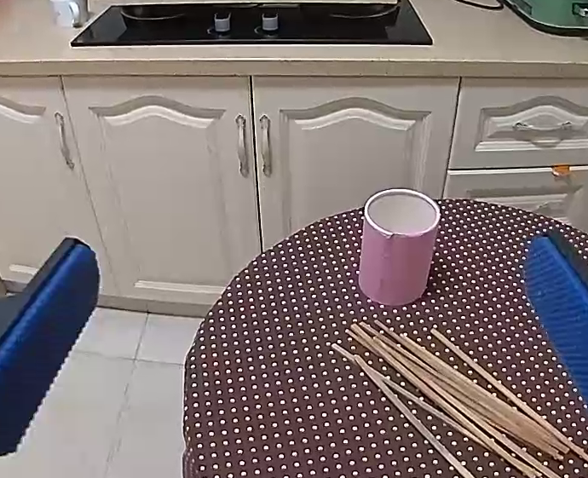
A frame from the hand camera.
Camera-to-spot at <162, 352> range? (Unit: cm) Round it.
About 137 centimeters.
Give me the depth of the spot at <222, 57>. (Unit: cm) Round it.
About 92 centimeters.
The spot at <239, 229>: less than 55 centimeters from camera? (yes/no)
No.
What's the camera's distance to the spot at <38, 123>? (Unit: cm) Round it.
About 104 centimeters.
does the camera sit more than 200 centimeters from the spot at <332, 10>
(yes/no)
No.
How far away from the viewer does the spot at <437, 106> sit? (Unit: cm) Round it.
About 97 centimeters.
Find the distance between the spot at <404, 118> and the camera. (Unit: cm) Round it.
About 99 centimeters.
